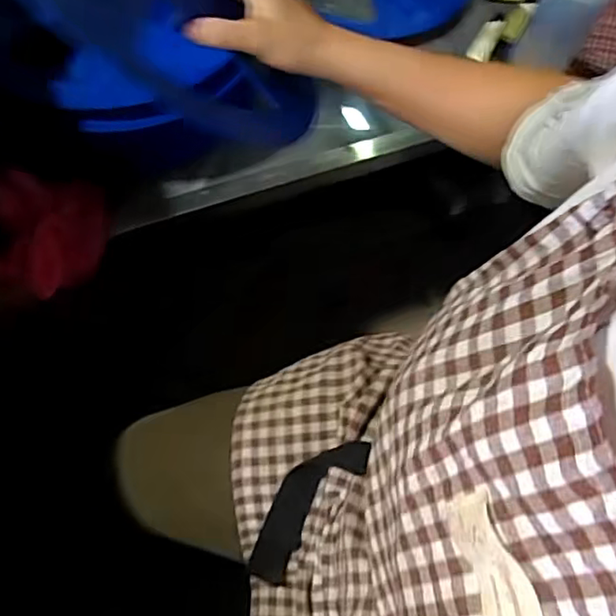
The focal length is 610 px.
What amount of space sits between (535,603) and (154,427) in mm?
400

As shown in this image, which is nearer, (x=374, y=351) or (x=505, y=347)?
(x=505, y=347)

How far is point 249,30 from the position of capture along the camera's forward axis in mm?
420

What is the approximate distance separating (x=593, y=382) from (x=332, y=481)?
33.0 cm

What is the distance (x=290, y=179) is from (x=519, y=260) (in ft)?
1.467

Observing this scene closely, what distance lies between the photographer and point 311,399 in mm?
546

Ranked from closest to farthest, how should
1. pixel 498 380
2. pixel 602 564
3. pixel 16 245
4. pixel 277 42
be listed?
1. pixel 602 564
2. pixel 498 380
3. pixel 277 42
4. pixel 16 245

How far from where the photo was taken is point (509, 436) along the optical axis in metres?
0.236

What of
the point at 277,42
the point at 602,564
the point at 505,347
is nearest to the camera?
the point at 602,564

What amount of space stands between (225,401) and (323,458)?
0.459ft

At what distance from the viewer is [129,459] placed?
55.6 cm

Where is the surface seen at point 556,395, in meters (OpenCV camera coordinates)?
(0.088, 0.030, 0.221)

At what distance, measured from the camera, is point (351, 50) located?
436 millimetres

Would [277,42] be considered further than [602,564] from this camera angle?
Yes

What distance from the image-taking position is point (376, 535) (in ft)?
1.215

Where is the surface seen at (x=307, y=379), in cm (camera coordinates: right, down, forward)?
(-0.1, 6.3, 56.0)

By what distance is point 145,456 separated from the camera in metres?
0.559

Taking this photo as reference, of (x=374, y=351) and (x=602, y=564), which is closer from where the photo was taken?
(x=602, y=564)

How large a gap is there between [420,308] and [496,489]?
910mm

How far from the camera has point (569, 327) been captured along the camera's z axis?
9.05 inches

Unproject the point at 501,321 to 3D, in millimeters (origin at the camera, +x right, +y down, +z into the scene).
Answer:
(88, 5, 280)

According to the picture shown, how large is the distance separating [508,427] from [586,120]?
15.9 cm

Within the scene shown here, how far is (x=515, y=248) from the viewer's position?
0.970 feet
